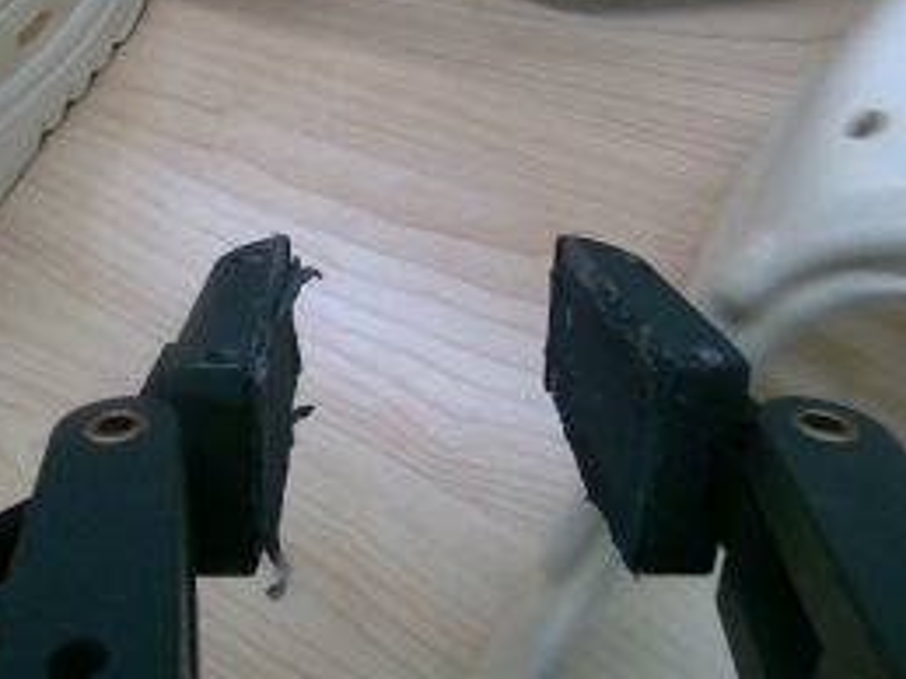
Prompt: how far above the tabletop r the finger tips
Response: around 10 centimeters

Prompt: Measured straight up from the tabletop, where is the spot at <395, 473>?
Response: around 0 centimeters

